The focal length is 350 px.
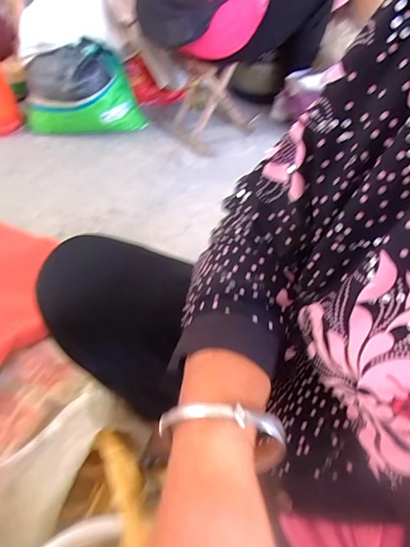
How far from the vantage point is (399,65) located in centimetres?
16.3

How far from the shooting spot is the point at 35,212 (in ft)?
3.424

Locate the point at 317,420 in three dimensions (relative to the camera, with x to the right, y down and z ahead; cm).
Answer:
(7.6, 10.0, 23.7)

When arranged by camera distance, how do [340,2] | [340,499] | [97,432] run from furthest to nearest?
[340,2]
[97,432]
[340,499]

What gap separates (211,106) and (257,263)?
111.1cm

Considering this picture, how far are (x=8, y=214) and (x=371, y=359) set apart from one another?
43.88 inches

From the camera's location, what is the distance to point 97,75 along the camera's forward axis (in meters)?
1.134

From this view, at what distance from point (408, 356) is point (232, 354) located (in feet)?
0.284

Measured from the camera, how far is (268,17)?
97.6cm

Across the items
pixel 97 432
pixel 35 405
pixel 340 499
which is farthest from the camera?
pixel 35 405

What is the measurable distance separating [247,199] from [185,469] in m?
0.185

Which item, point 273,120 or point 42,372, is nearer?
point 42,372

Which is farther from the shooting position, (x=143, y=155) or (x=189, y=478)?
(x=143, y=155)

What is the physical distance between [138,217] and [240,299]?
84.4 centimetres

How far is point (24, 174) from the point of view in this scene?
45.47 inches

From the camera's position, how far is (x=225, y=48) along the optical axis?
957 millimetres

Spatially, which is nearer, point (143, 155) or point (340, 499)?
point (340, 499)

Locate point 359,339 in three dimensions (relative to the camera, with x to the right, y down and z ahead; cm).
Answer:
(8.4, 3.6, 19.0)

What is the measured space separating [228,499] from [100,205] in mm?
1005

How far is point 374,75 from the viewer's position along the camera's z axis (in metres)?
0.173

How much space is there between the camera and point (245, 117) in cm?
130.5

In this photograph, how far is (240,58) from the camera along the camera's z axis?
40.85 inches

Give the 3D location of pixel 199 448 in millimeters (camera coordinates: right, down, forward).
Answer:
(-3, 77, 153)
